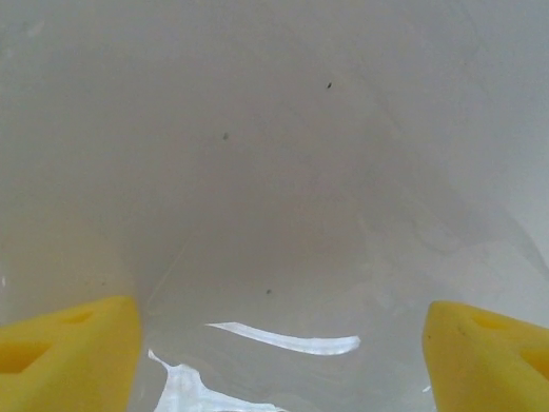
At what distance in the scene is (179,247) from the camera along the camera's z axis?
0.094 metres

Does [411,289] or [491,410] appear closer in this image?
[491,410]

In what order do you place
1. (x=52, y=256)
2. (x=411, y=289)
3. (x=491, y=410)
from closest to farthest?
(x=491, y=410) < (x=52, y=256) < (x=411, y=289)

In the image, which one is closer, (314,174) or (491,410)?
(491,410)

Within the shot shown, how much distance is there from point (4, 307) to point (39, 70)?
50mm

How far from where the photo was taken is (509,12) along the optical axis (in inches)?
4.02

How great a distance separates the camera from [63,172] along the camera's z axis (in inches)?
3.31

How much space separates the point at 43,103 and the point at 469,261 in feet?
0.373

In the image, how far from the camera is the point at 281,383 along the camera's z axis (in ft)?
0.362

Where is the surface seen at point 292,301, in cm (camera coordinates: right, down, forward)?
(0.5, 2.4, 10.5)

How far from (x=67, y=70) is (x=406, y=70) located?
0.246 ft

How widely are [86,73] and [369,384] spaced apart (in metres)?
0.107

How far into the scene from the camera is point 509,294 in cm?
12.5

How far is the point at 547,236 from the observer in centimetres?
12.4

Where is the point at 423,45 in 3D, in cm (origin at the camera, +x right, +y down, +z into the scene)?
(3.6, -3.9, 9.8)

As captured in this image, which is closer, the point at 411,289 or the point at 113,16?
the point at 113,16

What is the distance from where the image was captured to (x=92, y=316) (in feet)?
0.267

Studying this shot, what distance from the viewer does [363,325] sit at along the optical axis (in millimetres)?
113

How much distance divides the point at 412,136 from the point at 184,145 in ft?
0.184

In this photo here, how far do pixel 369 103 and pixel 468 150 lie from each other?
1.27 inches

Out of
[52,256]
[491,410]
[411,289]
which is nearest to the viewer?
[491,410]

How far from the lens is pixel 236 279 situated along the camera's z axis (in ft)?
0.327

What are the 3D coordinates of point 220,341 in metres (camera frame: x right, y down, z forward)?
(-0.013, 0.033, 0.103)
